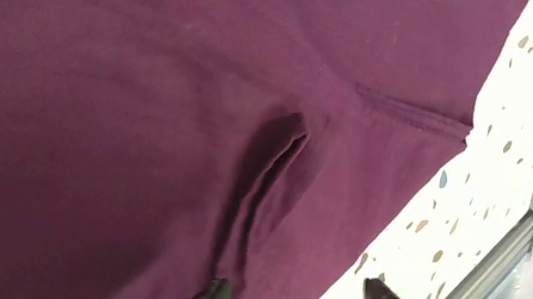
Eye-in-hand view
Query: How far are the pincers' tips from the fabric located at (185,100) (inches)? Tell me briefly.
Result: Measured from the fingertips, the fabric located at (185,100) is 3.6 inches away.
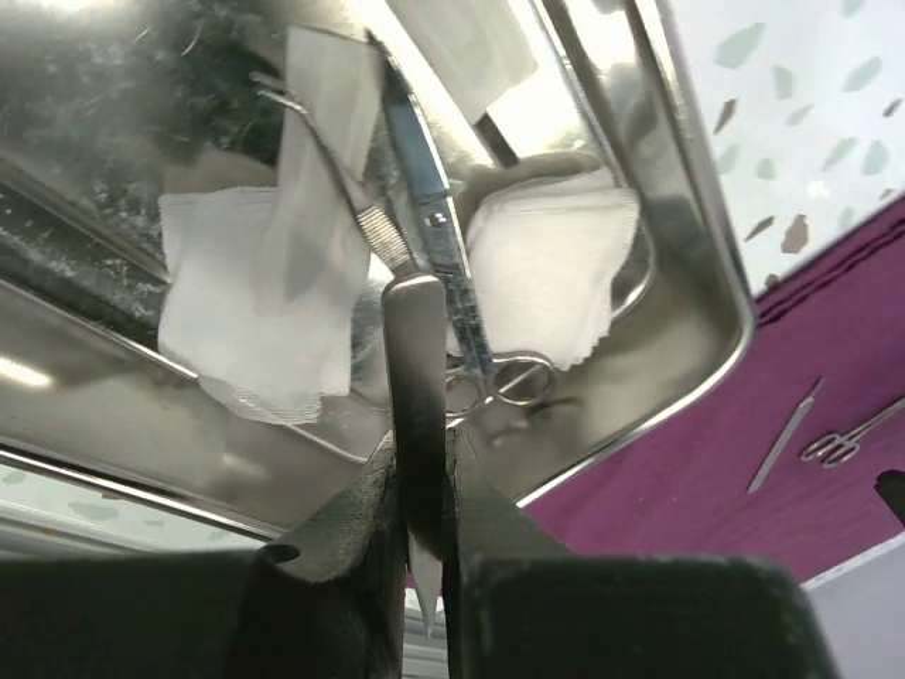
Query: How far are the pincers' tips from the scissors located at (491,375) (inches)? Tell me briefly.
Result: Measured from the fingertips, the scissors located at (491,375) is 2.4 inches away.
